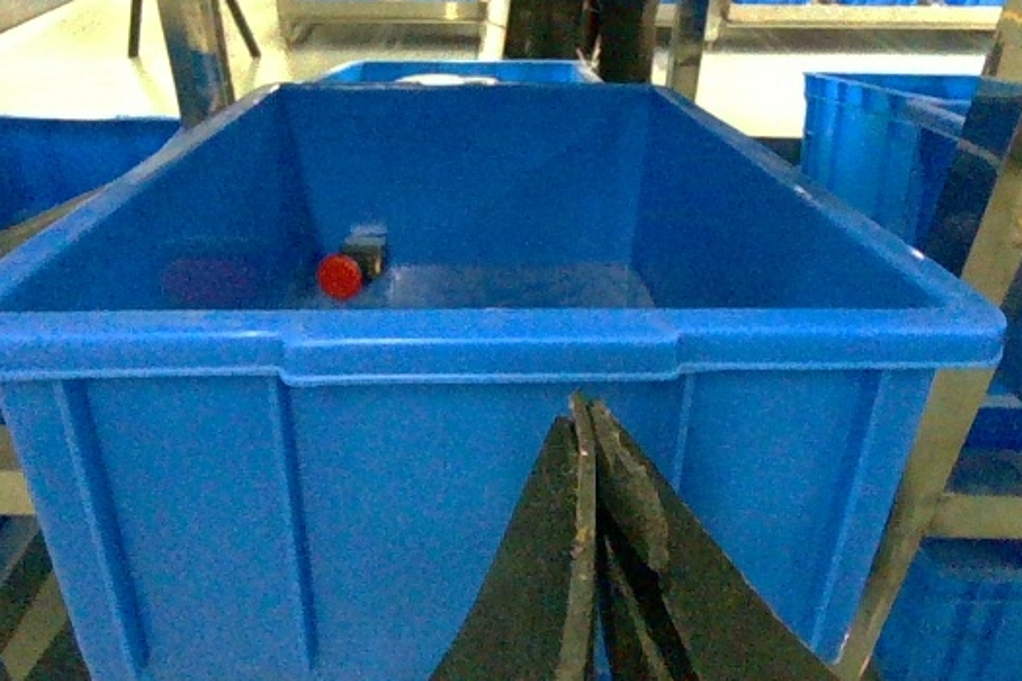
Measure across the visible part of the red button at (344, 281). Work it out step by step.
True size: about 4.3 cm
Edges: (322, 259), (357, 295)
Size in pixels = sqrt((357 - 322)^2 + (295 - 259)^2) = 50 px
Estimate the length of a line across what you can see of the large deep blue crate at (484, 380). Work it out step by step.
True size: about 32.8 cm
Edges: (11, 430), (1004, 327)
Size in pixels = sqrt((1004 - 11)^2 + (430 - 327)^2) = 998 px
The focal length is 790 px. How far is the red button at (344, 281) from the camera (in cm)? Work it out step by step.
Depth = focal length * true size / size in pixels = 790 * 4.3 / 50 = 67.9 cm
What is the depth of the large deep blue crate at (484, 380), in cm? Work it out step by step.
Depth = focal length * true size / size in pixels = 790 * 32.8 / 998 = 26.0 cm
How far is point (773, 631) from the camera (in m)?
0.064
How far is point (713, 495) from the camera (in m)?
0.288
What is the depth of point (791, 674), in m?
0.060
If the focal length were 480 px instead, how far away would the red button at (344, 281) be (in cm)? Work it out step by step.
Depth = focal length * true size / size in pixels = 480 * 4.3 / 50 = 41.3 cm
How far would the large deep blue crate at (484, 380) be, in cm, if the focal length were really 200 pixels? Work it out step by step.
Depth = focal length * true size / size in pixels = 200 * 32.8 / 998 = 6.6 cm
